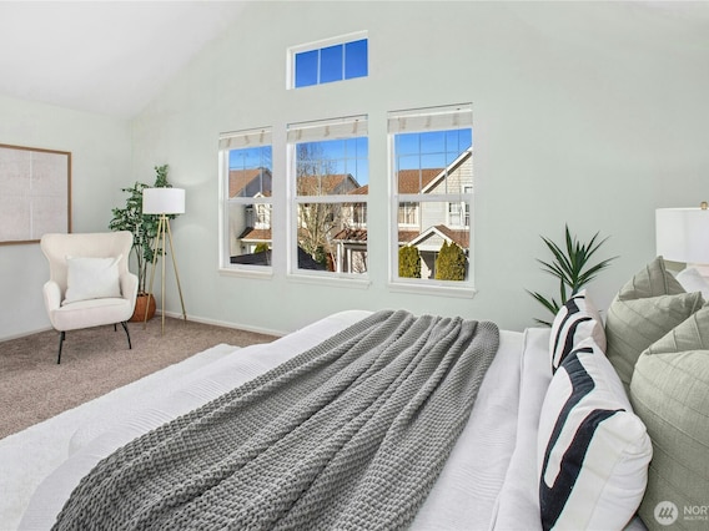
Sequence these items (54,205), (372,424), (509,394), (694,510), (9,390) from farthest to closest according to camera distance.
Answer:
(54,205) → (9,390) → (509,394) → (372,424) → (694,510)

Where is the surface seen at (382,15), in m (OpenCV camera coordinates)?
(0.25, -2.15, 3.80)

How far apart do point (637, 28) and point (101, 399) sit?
14.1 feet

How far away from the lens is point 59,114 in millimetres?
4663

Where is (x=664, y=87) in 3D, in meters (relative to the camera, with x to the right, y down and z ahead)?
(2.05, -1.17, 2.84)

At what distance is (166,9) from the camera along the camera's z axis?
403 cm

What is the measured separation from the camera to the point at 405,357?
172 centimetres

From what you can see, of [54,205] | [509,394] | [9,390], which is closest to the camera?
[509,394]

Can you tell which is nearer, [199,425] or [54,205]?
[199,425]

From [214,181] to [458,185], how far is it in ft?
8.72

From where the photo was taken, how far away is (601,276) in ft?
10.2

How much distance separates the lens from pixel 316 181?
434cm

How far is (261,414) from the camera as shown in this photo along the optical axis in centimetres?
130

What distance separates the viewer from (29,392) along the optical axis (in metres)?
3.05

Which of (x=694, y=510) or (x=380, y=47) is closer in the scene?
(x=694, y=510)

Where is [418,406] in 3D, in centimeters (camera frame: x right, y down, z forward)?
(19, 42, 132)

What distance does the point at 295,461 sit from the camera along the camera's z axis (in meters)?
1.05

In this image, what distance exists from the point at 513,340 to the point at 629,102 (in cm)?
200

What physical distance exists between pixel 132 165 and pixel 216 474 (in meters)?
5.25

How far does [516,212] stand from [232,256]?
3028 mm

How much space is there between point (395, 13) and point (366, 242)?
1977mm

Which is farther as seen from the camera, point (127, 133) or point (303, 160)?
point (127, 133)

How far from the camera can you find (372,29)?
3846 millimetres
